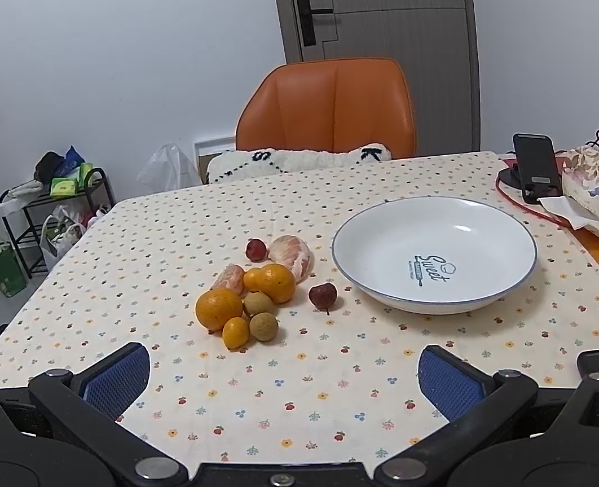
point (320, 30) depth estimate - 1.68 m.
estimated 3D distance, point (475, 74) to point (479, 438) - 2.04 m.
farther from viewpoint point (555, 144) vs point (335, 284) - Point (555, 144).
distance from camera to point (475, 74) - 1.75 m.
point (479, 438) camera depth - 0.06 m.
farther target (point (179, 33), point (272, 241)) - Point (179, 33).
